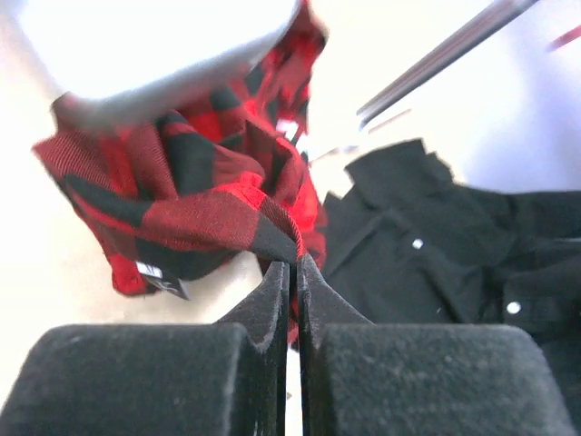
* **the spot at x=173, y=313 vs the spot at x=184, y=143 nearer camera:** the spot at x=184, y=143
* **which farther the spot at x=355, y=221 or the spot at x=451, y=122:** the spot at x=451, y=122
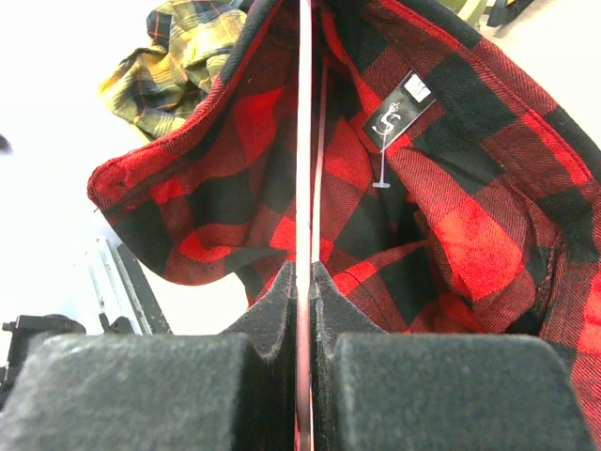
* **the spot at x=236, y=241 vs the spot at x=261, y=37 nearer camera:** the spot at x=261, y=37
* **which farther the spot at x=378, y=227 or the spot at x=436, y=57:** the spot at x=378, y=227
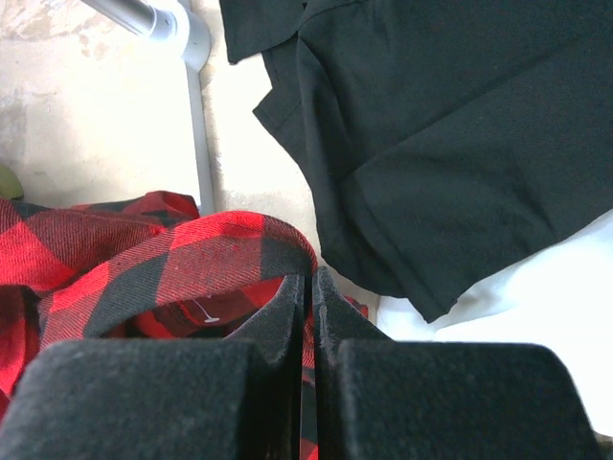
* **the spot at x=380, y=182 vs the spot at x=143, y=88 nearer camera:** the spot at x=380, y=182
* **which farther the spot at x=322, y=175 or the spot at x=245, y=110:** the spot at x=245, y=110
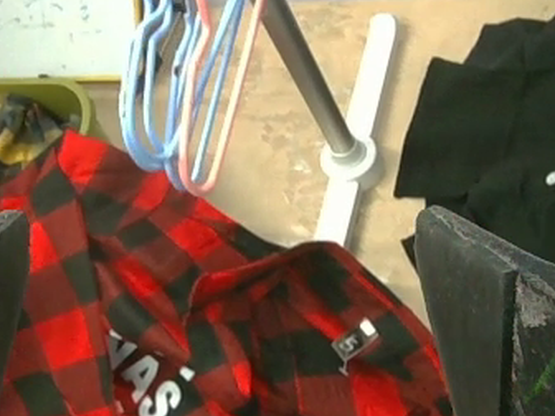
* **the spot at x=230, y=172 vs the spot at x=131, y=269 nearer camera:** the spot at x=131, y=269
